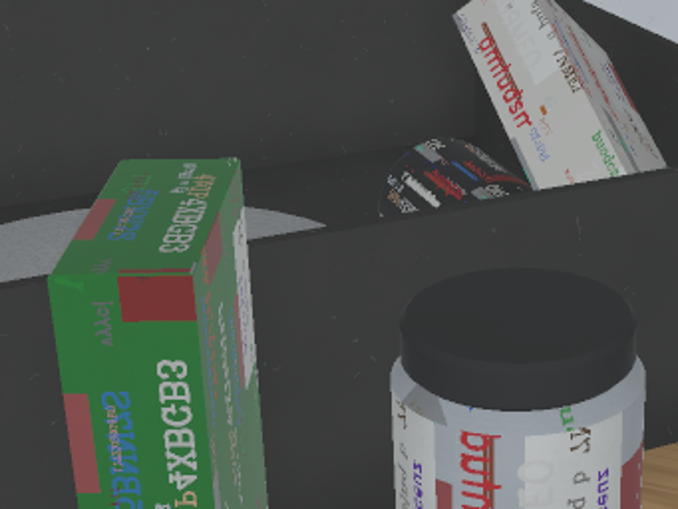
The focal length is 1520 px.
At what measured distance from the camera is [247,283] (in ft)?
1.589

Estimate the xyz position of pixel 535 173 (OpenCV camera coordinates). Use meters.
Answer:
(0.085, -0.035, 0.652)

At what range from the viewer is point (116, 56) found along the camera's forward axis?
89.0 cm

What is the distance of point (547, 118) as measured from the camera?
0.659m

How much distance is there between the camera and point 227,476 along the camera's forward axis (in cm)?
44.1

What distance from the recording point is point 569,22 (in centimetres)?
72.8

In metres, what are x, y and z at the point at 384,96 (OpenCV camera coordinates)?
(0.029, -0.099, 0.954)

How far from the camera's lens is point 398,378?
448 mm

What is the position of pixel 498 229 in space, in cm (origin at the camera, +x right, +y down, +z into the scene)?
(5.8, -0.9, 55.1)

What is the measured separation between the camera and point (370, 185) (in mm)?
906

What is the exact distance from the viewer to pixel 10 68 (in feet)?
2.865

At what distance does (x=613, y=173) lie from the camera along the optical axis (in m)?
0.626
